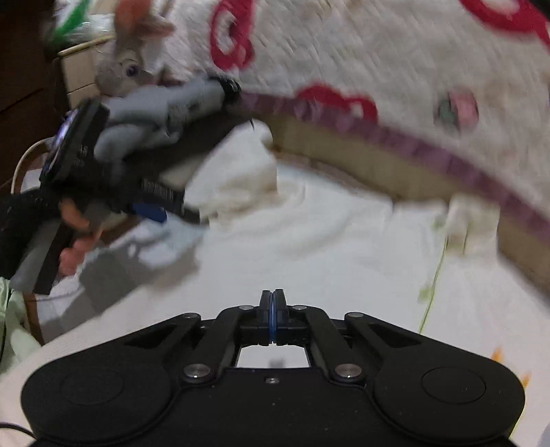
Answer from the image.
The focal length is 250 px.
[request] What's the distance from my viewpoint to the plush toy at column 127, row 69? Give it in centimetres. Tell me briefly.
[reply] I'd estimate 46.3 centimetres.
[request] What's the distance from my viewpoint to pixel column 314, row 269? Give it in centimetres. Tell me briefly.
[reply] I'd estimate 30.2 centimetres.
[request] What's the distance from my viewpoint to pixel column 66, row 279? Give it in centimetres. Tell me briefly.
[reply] I'd estimate 28.7 centimetres.
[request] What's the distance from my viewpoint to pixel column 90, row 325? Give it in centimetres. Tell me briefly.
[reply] I'd estimate 23.6 centimetres.
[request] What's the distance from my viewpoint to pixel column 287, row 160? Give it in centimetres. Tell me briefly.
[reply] I'd estimate 53.1 centimetres.
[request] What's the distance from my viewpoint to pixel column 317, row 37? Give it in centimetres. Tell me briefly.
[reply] I'd estimate 36.8 centimetres.
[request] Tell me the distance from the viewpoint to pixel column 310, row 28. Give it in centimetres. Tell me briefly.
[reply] Pixel column 310, row 28 sits about 36.3 centimetres away.
